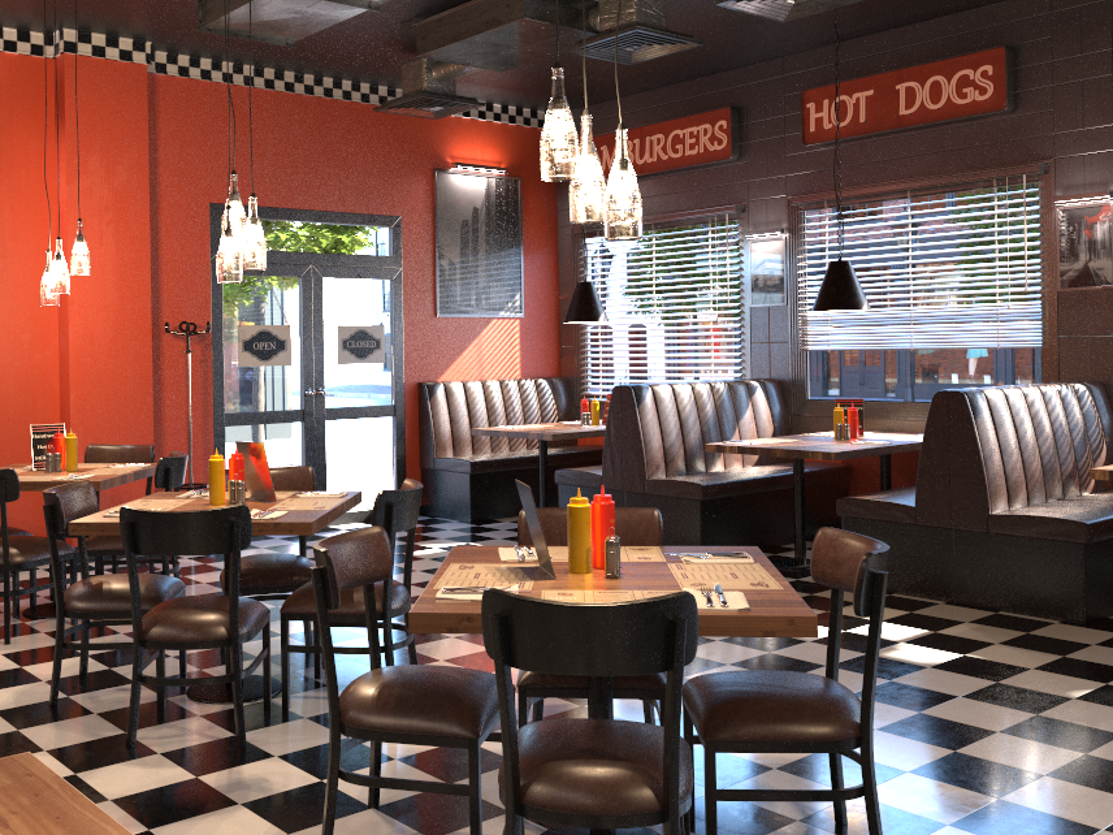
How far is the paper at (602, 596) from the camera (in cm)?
286.7
